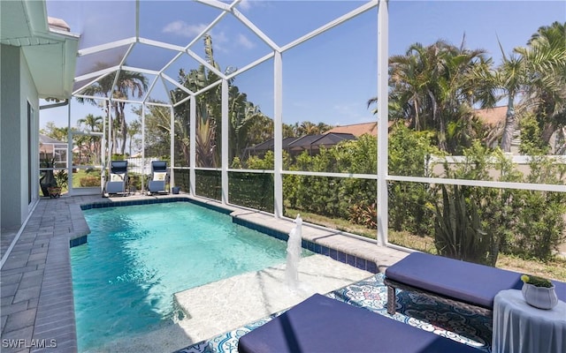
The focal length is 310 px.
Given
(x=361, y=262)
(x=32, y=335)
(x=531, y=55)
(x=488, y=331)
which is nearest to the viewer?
(x=32, y=335)

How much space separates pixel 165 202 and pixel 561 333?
1147 cm

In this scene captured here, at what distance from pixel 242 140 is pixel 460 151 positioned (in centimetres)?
612

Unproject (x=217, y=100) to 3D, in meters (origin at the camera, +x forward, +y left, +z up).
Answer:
(10.42, 2.17, 2.56)

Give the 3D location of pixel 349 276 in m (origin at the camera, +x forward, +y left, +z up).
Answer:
(4.20, -0.90, -1.35)

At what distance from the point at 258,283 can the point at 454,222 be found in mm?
2687

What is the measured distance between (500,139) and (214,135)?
8.69 meters

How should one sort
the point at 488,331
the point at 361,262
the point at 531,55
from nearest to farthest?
the point at 488,331 < the point at 531,55 < the point at 361,262

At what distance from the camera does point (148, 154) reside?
13.9 meters

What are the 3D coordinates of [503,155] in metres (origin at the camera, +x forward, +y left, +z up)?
(3.72, -2.63, 0.25)

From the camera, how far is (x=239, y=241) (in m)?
6.55

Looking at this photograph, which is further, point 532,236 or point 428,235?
point 428,235

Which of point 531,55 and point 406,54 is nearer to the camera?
point 531,55

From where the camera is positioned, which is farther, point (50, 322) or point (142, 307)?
point (142, 307)

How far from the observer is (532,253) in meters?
3.53

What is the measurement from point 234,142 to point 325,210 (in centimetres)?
390

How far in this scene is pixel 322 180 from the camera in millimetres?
7070

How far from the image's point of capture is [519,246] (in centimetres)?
363

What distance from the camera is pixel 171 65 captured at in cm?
1084

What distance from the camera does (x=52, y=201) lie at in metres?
9.91

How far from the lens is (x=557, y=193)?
11.0 ft

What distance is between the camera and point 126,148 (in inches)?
953

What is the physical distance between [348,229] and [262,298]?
3019 millimetres
